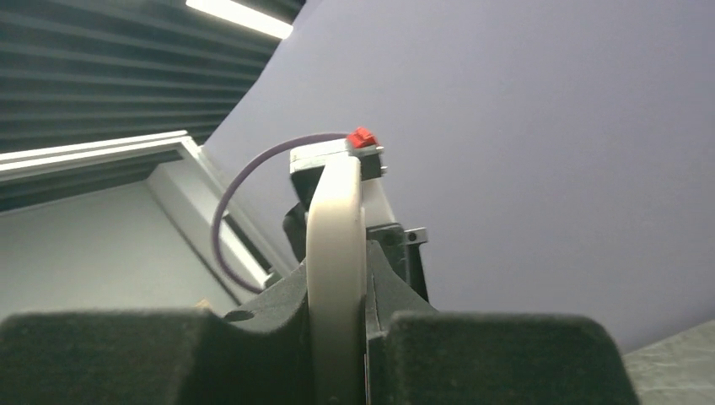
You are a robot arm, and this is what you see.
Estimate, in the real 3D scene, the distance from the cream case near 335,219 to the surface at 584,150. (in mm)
667 mm

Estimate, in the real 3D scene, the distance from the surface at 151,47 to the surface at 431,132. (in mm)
2543 mm

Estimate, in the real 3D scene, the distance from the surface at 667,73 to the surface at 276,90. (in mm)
705 mm

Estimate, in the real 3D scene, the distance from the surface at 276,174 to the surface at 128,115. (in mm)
2593 mm

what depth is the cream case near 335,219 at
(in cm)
9.1 cm

